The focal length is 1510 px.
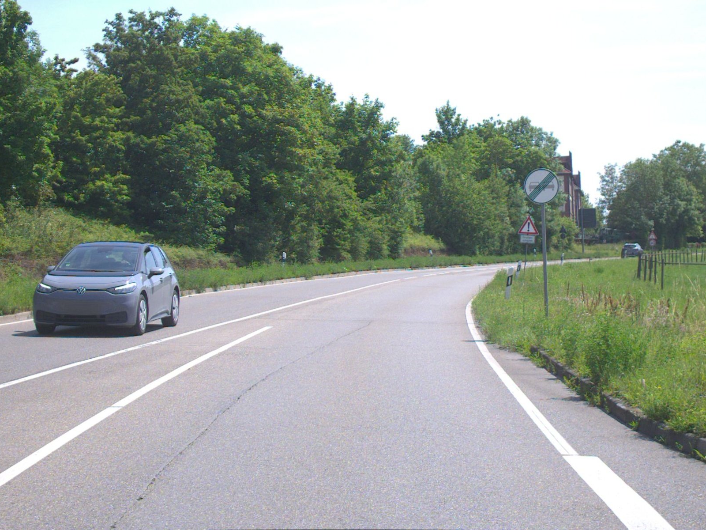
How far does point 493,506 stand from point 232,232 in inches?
2563

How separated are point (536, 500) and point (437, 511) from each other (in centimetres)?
74

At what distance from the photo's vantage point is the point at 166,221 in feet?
231

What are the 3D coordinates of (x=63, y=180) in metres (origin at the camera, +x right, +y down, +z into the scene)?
(-11.05, -3.19, 57.44)

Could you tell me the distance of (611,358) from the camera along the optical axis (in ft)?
49.5

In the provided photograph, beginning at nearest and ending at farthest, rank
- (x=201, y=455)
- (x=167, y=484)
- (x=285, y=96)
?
(x=167, y=484) < (x=201, y=455) < (x=285, y=96)

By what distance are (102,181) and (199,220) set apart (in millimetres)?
4558

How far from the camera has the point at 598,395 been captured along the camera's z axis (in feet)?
48.6

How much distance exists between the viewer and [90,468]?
10.3 m

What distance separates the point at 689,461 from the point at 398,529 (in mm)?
3455

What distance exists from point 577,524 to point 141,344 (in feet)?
50.1

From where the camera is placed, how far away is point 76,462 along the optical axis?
1059cm

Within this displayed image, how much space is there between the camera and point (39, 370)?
18.1 metres

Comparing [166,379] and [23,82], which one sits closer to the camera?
[166,379]

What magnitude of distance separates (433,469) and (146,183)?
60.5 metres

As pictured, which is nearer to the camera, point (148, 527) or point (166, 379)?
point (148, 527)

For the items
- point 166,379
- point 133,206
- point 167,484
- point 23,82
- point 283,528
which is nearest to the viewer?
point 283,528

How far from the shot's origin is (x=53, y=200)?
60048 millimetres

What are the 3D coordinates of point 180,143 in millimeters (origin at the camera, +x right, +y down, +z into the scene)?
(-7579, -5309, 66282)

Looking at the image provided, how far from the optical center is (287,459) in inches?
426

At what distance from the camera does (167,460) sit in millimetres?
10719

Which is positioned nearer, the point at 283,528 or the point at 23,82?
the point at 283,528

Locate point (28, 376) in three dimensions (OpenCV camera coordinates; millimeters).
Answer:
(-3744, 1274, 17369)
